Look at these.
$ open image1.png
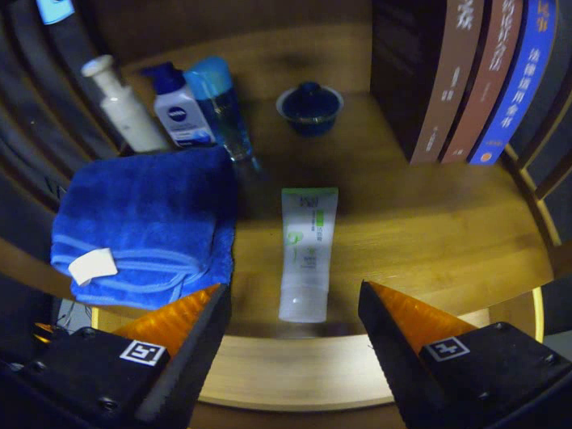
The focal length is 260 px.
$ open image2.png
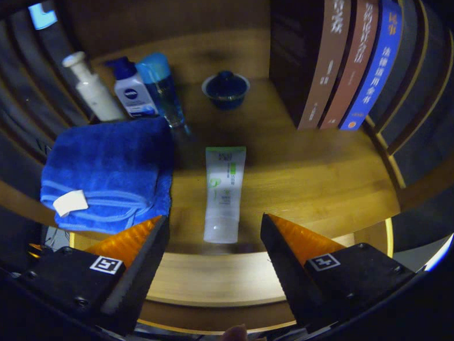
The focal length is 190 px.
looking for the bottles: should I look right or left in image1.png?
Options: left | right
left

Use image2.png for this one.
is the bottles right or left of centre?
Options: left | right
left

